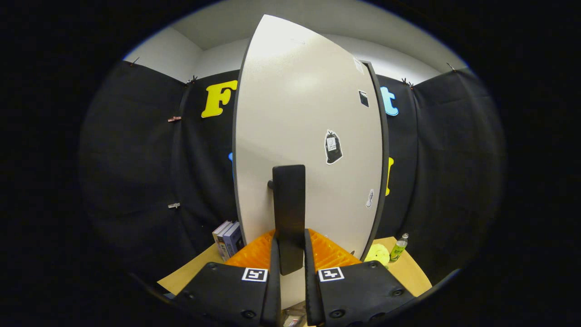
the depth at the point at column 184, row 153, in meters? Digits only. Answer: 0.848
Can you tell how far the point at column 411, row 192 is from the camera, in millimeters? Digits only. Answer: 905
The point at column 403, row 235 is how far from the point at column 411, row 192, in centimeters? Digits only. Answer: 60.3
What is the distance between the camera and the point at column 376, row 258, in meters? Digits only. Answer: 0.522
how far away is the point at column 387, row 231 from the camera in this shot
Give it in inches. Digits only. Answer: 37.6
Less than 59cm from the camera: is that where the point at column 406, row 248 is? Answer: Nope
